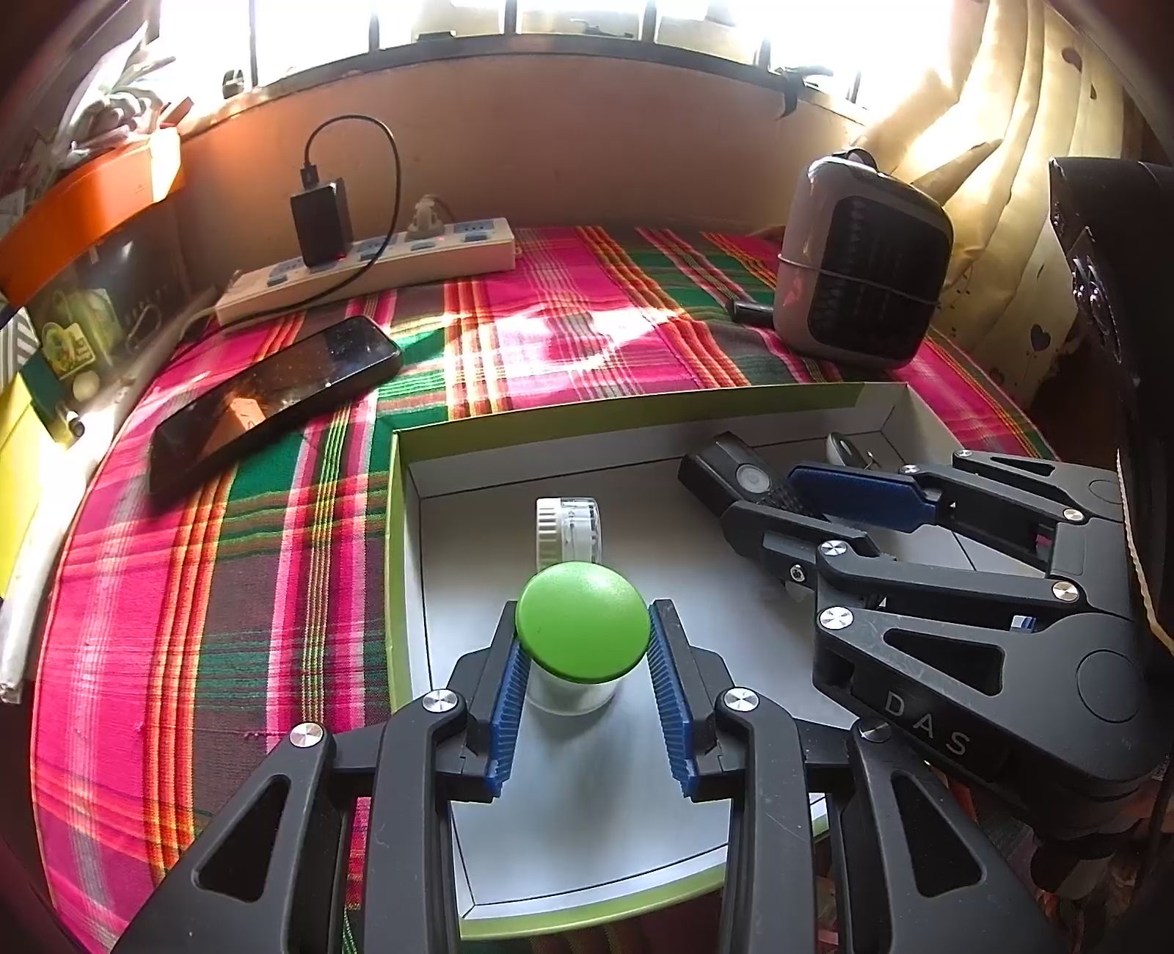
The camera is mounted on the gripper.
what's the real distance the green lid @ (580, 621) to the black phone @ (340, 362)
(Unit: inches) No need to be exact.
8 inches
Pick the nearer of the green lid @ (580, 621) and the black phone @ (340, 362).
The green lid
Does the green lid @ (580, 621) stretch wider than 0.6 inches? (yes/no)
Yes
